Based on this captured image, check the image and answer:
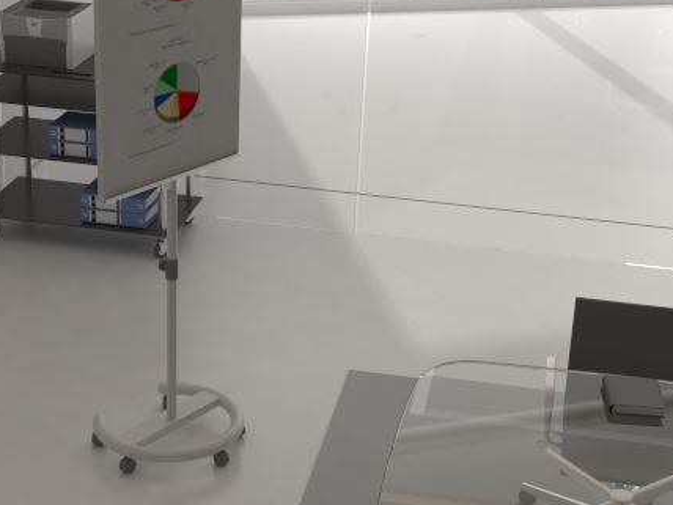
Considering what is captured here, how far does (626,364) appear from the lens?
4558mm

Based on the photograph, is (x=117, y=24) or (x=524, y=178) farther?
(x=524, y=178)

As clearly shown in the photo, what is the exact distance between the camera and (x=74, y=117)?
6715mm

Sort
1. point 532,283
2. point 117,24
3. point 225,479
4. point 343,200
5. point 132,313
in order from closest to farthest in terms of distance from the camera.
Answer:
point 117,24 → point 225,479 → point 132,313 → point 532,283 → point 343,200

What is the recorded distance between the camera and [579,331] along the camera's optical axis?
4.56 metres

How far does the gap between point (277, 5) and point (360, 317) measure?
5.32 feet

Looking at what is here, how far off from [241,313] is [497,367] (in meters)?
2.16

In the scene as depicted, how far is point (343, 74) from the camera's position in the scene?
6.84 meters

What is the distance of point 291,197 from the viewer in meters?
7.13

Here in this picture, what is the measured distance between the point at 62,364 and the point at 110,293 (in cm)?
72

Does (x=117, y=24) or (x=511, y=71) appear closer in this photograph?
(x=117, y=24)

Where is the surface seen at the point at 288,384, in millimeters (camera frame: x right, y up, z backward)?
(-192, -532, -5588)

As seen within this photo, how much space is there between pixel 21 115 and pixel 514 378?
12.8ft

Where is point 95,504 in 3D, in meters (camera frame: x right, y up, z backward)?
(-0.82, -0.86, -4.72)

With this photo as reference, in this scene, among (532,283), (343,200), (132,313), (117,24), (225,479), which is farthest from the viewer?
(343,200)

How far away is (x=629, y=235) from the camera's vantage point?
271 inches

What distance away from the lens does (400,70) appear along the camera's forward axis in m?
6.78

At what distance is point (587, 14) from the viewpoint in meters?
6.53

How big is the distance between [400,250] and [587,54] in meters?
1.31

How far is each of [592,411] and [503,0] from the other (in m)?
3.06

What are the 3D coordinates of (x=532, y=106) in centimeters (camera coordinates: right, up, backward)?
(94, 70, -674)

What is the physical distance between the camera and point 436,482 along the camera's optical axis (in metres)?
3.59

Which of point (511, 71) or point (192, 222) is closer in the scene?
point (511, 71)
